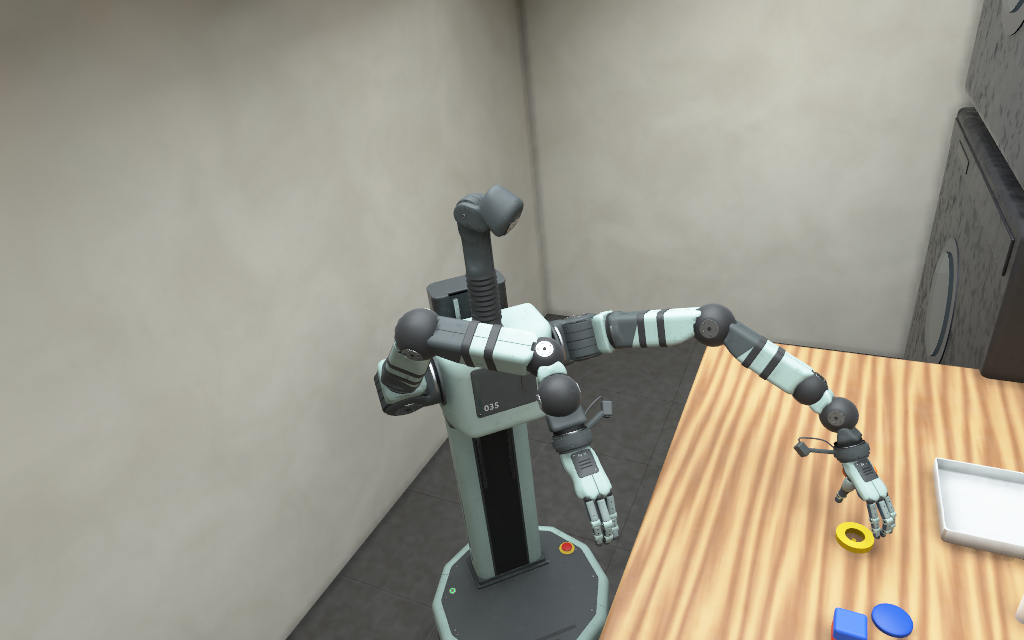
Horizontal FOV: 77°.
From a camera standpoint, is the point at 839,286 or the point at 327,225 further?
the point at 839,286

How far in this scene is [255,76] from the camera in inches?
68.71

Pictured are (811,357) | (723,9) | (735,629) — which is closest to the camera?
(735,629)

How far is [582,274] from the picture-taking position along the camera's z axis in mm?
3650

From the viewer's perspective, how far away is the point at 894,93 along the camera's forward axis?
2.618m

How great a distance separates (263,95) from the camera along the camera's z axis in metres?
1.777

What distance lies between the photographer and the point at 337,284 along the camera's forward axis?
2.147 meters

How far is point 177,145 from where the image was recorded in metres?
1.562

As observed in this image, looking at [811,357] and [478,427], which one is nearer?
[478,427]

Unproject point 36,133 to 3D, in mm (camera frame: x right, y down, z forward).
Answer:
(-942, -369, 1283)

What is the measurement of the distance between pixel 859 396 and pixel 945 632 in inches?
26.96

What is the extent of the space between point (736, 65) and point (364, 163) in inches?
66.82

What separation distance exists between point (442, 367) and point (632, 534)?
133.7 cm

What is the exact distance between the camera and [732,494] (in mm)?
1437

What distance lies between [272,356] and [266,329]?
88 millimetres

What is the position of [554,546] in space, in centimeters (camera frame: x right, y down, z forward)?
(13.3, 71.1, 203.6)

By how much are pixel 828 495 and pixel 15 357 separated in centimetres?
171.2

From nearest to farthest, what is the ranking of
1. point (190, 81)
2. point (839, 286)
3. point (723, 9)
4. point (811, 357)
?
point (190, 81) < point (811, 357) < point (723, 9) < point (839, 286)

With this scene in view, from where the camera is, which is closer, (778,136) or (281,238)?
(281,238)

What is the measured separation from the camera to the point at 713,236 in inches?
126.90

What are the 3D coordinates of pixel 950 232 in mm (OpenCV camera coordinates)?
(1601, -320, 2366)

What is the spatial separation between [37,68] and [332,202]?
2.916 ft

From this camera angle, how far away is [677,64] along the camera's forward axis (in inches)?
114.58
